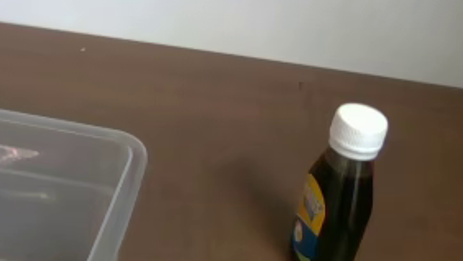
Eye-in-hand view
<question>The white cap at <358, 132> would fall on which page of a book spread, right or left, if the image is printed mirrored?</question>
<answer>Left</answer>
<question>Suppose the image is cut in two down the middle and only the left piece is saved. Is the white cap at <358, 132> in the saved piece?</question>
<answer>No</answer>
